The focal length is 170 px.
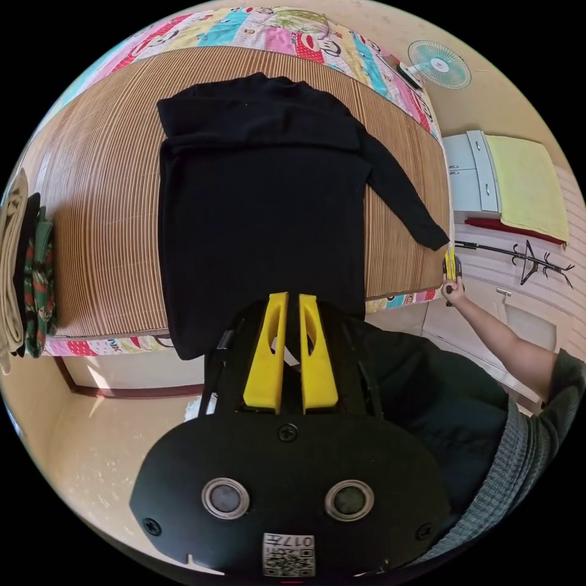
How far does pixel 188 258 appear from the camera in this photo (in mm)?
303

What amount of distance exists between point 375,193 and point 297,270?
37.0cm

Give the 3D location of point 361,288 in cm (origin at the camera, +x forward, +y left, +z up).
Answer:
(49.8, -19.6, 3.0)

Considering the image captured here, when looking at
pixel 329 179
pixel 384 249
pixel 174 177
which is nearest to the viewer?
pixel 174 177

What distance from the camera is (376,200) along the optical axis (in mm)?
462

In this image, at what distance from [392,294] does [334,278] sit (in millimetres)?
305

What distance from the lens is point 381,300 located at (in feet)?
1.899

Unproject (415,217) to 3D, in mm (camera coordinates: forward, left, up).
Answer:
(497, -435, 298)

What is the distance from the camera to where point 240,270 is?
35.3 centimetres

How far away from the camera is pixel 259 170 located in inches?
12.25

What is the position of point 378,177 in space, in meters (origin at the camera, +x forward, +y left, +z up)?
(0.423, -0.258, 0.380)

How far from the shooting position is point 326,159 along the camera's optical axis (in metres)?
0.358

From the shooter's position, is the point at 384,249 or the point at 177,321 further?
the point at 384,249

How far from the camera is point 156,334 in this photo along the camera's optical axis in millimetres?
313

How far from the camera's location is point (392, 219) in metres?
0.507

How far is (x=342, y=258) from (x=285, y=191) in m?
0.226

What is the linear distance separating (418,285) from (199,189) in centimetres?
86.2

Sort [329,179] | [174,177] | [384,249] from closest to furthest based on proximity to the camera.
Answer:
[174,177], [329,179], [384,249]

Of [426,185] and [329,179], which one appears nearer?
[329,179]

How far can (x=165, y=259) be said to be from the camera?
28.3 centimetres

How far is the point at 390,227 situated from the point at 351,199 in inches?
7.81

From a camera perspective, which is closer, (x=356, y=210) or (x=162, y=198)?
(x=162, y=198)

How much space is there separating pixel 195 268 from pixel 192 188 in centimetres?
16.9
